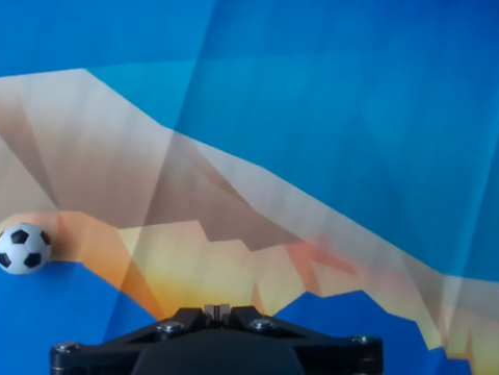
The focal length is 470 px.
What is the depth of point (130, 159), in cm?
34.7
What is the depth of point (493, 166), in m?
0.341
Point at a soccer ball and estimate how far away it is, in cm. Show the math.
Position in the image: (22, 248)
Edges: (22, 223), (22, 274)
Span in the image = 274 - 223 = 51 px
Physical span ~ 3.4 cm
Distance = focal length * physical span / span in the image = 470 * 3.4 / 51 = 31.3 cm
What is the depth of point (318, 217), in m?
0.342
